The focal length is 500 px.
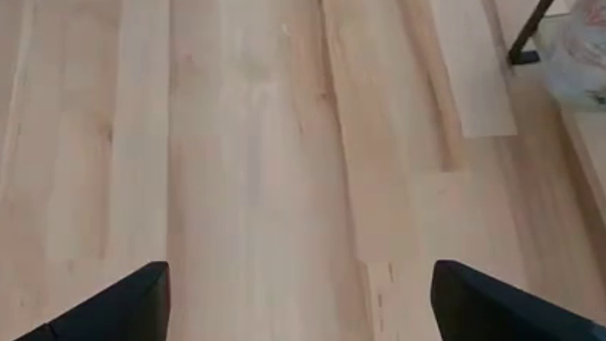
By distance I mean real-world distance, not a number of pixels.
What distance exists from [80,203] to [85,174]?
25 mm

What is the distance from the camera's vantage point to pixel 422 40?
1.438 feet

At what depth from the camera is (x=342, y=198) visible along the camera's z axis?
0.378 meters

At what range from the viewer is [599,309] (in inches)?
13.56

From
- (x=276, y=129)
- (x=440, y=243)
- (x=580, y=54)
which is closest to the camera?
(x=580, y=54)

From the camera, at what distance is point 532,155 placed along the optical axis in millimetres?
392

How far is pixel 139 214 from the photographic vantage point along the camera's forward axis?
37.1 centimetres

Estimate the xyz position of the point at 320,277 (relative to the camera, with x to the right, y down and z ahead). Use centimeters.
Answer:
(1.2, 7.6, 35.3)

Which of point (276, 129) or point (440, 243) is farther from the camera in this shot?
point (276, 129)

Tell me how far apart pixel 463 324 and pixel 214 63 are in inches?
14.63

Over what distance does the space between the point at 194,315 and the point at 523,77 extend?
321 mm

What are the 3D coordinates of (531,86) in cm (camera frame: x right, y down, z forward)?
(18.3, -6.7, 41.8)

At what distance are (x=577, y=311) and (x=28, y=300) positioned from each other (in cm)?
38.4

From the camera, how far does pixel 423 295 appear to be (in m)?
0.348

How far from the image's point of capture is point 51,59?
1.419ft

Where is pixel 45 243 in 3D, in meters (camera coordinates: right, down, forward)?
(-0.196, 0.055, 0.361)

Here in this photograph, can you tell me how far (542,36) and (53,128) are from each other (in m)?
0.389

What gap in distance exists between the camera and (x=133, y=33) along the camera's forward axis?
1.458ft

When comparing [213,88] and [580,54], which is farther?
[213,88]

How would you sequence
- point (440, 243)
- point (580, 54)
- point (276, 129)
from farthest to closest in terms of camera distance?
point (276, 129)
point (440, 243)
point (580, 54)

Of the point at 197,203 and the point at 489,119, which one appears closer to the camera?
the point at 197,203

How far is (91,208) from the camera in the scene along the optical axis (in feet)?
1.225

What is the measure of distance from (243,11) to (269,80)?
0.261 ft
